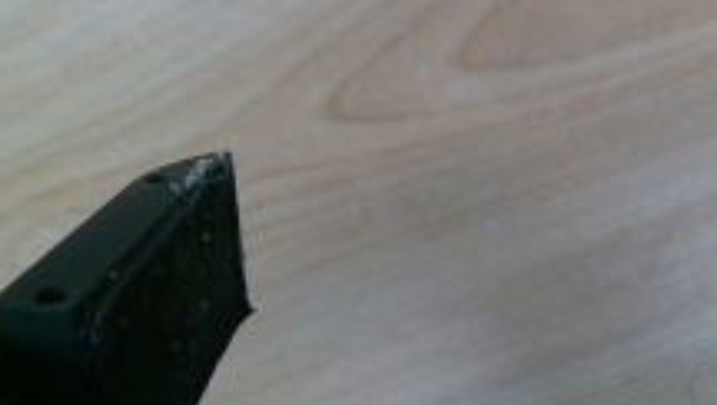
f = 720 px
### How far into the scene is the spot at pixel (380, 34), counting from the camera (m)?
Approximately 0.144 m

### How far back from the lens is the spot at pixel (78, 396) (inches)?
Approximately 2.8 in

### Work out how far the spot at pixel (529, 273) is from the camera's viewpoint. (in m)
Approximately 0.153 m

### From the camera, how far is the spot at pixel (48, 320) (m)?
Approximately 0.069 m

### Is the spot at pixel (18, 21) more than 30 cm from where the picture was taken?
No

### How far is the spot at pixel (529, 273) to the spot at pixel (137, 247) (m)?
Approximately 0.095 m

